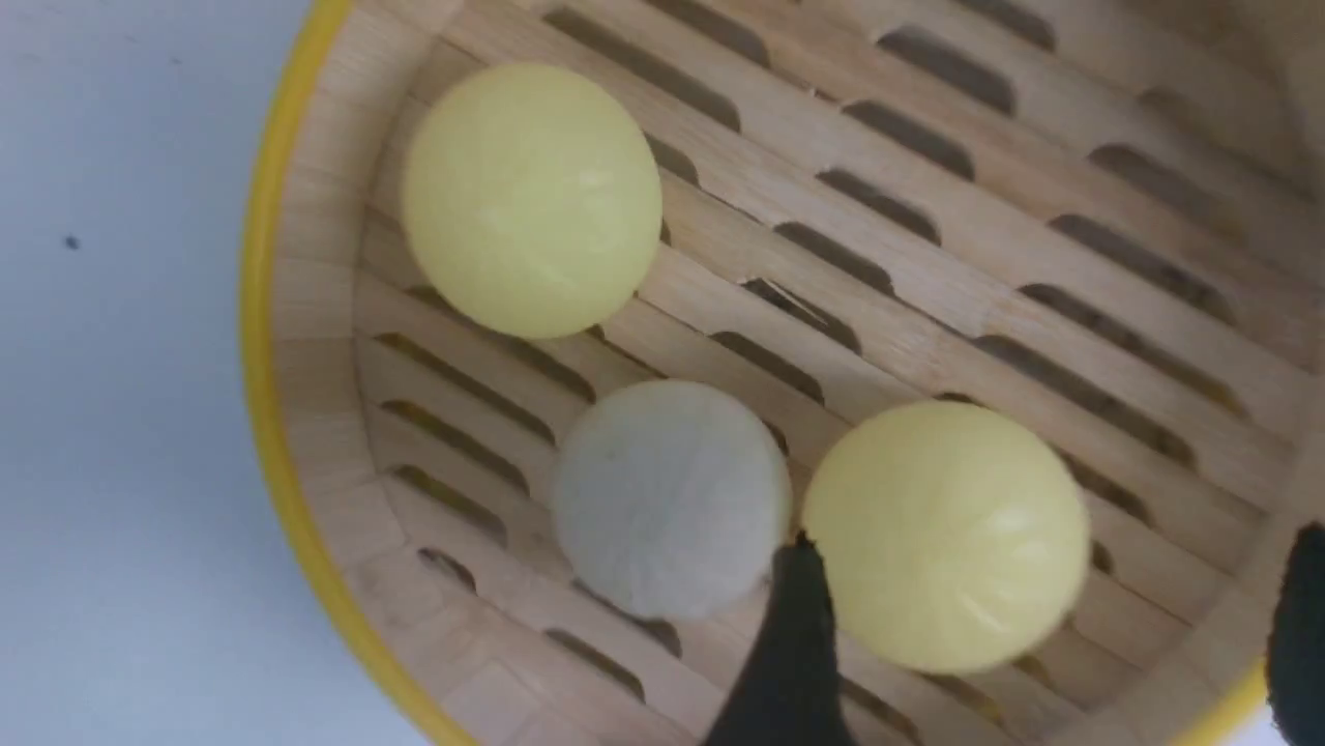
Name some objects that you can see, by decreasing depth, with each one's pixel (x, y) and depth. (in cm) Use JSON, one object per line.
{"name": "round bamboo steamer basket", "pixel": [1092, 225], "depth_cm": 20.7}
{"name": "yellow bun", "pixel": [531, 197], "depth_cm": 20.2}
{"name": "yellow bun", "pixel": [951, 538], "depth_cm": 18.8}

